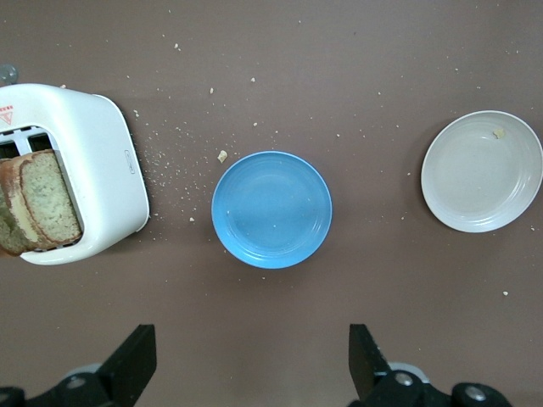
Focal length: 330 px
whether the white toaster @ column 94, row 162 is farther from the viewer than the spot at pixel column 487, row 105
no
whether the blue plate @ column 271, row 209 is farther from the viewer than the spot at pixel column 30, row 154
yes
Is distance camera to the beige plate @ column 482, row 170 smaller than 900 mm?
yes
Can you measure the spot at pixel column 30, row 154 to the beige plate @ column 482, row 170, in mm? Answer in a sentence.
The Euclidean distance from the spot at pixel column 30, row 154 to the beige plate @ column 482, row 170 measures 641 mm.
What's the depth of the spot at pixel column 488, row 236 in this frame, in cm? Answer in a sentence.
The distance from the camera to the spot at pixel column 488, row 236 is 56.9 cm.
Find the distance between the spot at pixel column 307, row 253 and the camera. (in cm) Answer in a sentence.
The range from the camera to the spot at pixel column 307, row 253 is 55.3 cm.
